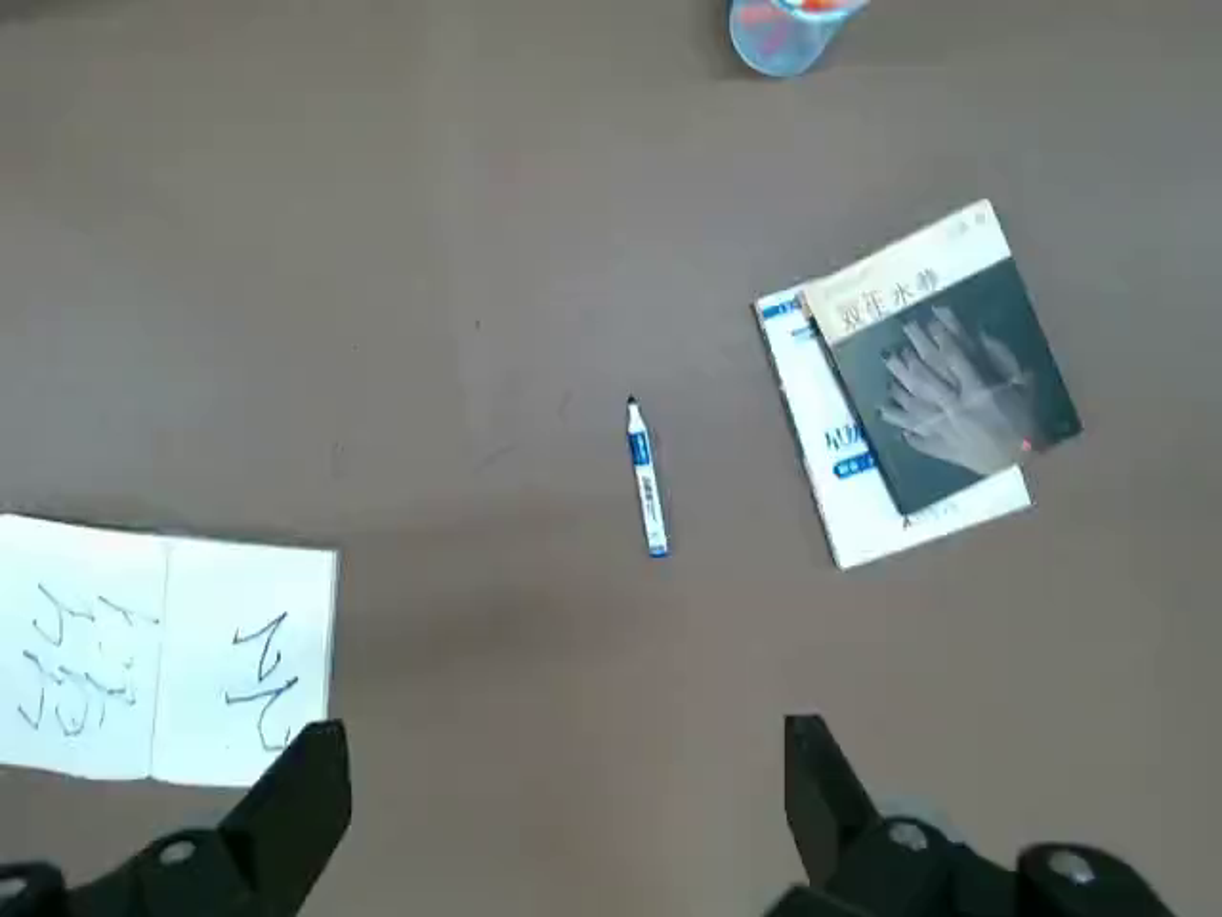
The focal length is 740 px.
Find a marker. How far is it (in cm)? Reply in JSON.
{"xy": [646, 478], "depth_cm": 62.3}
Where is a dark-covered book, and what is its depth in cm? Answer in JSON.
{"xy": [955, 383], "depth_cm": 60.1}
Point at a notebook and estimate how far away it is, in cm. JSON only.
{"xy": [161, 650], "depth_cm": 61.7}
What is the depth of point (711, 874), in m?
0.657
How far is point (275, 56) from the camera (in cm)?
59.5
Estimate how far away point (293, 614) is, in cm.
62.3
